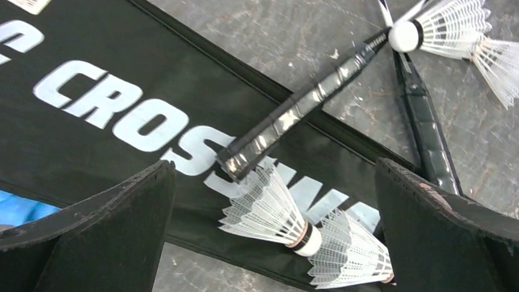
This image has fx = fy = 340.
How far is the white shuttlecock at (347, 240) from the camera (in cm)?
24.7
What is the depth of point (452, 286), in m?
0.083
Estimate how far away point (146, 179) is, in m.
0.117
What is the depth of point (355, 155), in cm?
31.3
